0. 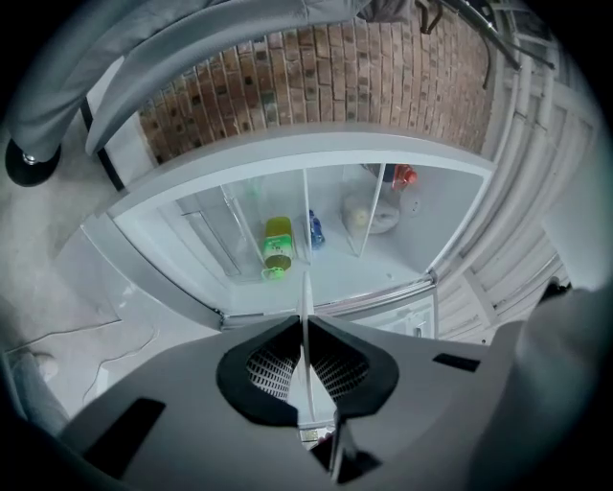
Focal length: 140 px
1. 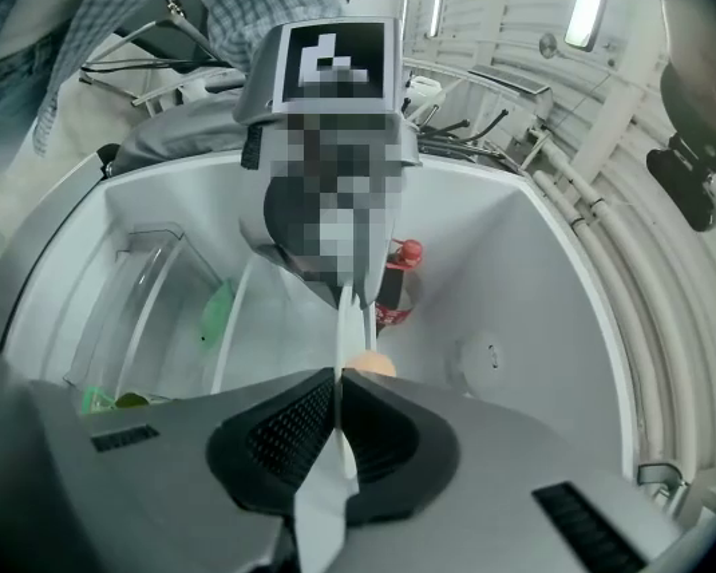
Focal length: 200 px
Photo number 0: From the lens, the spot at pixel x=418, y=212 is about 438 mm away.
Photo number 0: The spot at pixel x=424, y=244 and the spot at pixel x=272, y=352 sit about 583 mm from each other.
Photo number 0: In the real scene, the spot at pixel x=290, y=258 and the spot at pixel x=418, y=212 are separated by 488 mm, point to point.
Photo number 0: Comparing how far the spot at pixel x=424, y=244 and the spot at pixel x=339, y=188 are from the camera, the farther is the spot at pixel x=339, y=188.
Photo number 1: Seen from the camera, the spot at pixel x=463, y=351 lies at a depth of 367 mm.
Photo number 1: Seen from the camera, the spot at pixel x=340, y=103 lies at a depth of 63 mm.
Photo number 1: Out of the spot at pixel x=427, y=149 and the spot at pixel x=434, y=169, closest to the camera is the spot at pixel x=434, y=169.
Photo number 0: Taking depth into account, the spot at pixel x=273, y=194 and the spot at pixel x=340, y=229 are 347 mm apart.
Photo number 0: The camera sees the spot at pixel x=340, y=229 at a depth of 673 mm.
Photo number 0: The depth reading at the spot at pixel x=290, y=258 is 490 mm.
